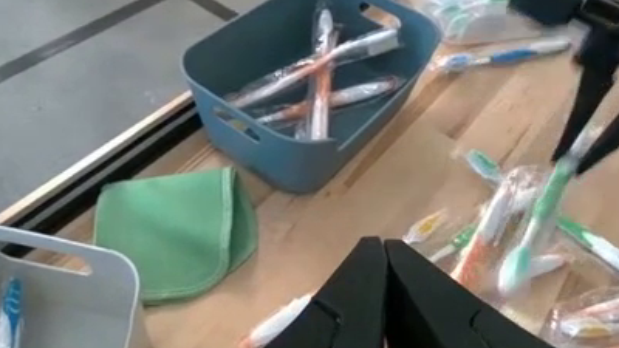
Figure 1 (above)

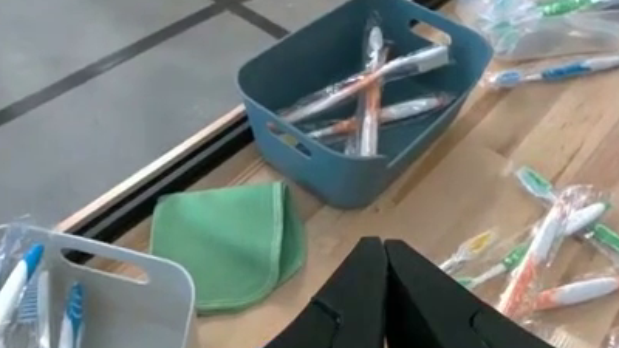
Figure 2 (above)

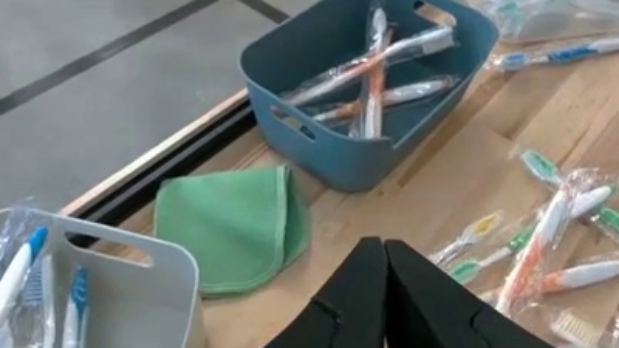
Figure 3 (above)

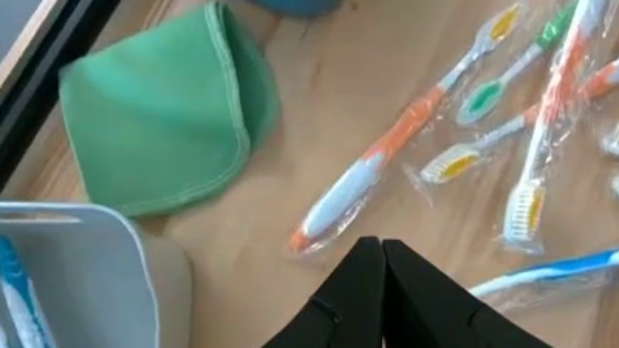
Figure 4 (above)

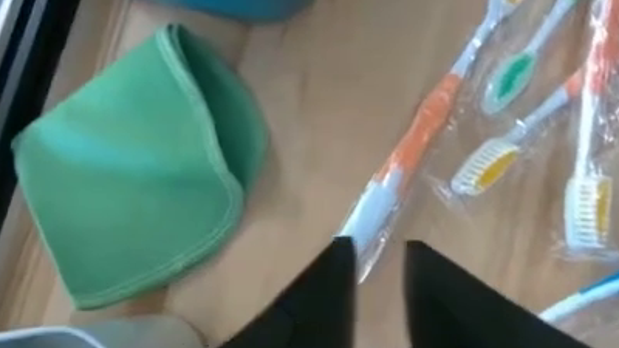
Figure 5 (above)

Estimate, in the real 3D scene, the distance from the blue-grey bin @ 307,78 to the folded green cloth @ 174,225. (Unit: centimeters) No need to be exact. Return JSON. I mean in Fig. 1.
{"result_cm": 17}

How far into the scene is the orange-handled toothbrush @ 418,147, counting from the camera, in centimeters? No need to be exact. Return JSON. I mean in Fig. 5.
{"result_cm": 22}

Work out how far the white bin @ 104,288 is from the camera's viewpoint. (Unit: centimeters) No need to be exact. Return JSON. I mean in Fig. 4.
{"result_cm": 26}

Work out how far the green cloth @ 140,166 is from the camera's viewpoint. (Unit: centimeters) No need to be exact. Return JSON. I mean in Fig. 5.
{"result_cm": 23}

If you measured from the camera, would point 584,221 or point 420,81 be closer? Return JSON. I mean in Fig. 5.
{"result": "point 584,221"}

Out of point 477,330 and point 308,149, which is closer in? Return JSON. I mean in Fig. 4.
{"result": "point 477,330"}

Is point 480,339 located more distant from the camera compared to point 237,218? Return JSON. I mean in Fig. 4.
{"result": false}

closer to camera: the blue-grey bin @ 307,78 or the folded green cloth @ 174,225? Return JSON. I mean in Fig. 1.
{"result": "folded green cloth"}

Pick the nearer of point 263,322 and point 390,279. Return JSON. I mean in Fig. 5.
{"result": "point 263,322"}

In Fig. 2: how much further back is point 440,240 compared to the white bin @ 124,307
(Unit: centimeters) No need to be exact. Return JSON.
{"result_cm": 7}

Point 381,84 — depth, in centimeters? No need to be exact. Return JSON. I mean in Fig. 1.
{"result_cm": 48}

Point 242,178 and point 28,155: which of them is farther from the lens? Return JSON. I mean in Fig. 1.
{"result": "point 28,155"}

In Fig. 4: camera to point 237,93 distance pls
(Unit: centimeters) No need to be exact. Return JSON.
{"result_cm": 27}

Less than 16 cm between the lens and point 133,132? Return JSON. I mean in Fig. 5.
{"result": false}

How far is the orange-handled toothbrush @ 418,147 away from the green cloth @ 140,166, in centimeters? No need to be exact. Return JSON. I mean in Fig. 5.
{"result_cm": 13}

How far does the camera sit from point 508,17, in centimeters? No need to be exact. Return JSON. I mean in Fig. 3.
{"result_cm": 54}

